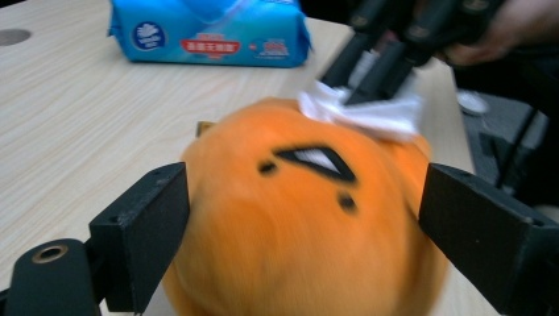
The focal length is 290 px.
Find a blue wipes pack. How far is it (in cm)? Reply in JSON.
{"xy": [211, 33], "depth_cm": 29.3}
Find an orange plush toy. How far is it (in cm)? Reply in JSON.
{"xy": [310, 217], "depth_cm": 8.6}
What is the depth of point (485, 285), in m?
0.072
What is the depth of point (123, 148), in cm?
22.4
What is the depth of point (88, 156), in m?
0.216
